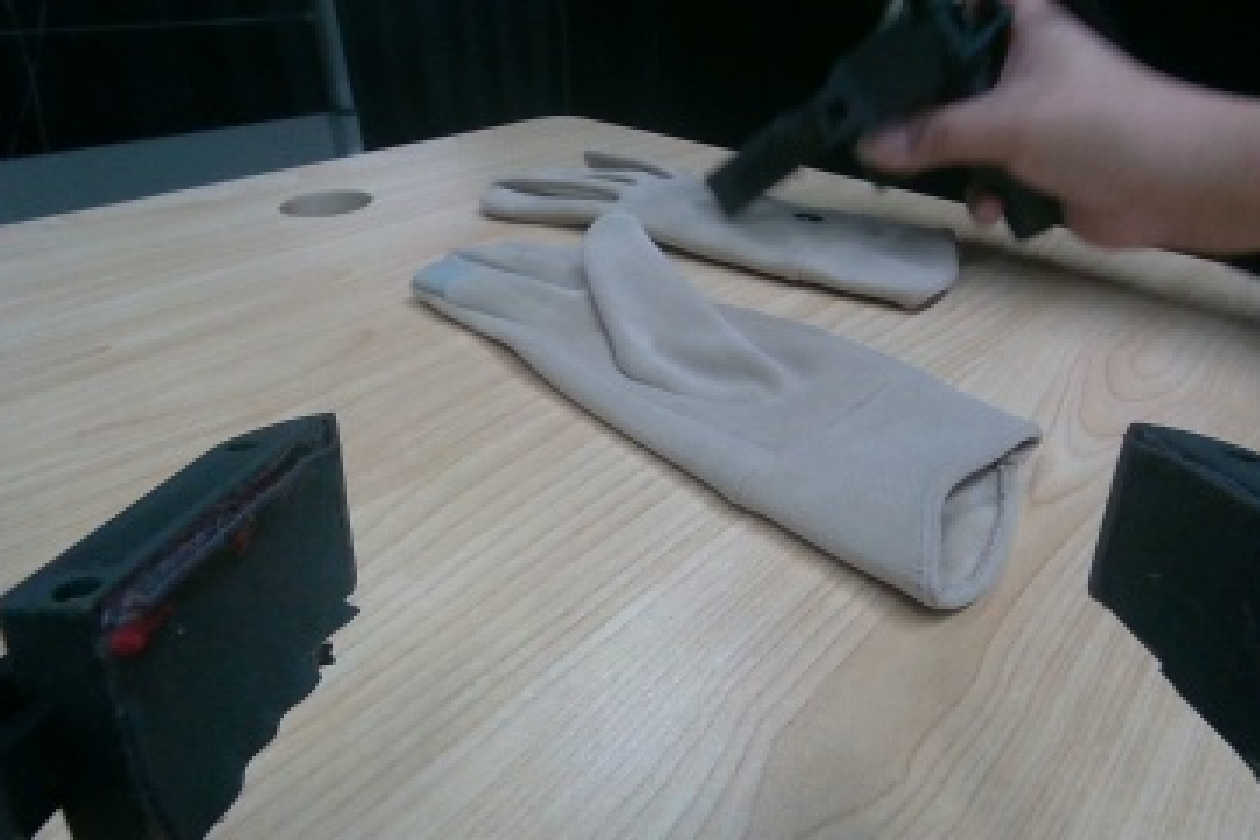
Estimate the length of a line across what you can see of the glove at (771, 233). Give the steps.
True size ~ 22.6 cm
Opposite edges: (520, 178), (954, 274)
Size in pixels = sqrt((954 - 520)**2 + (274 - 178)**2) = 444 px
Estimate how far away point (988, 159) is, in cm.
30.5
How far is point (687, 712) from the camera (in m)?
0.15
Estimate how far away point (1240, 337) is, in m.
0.29
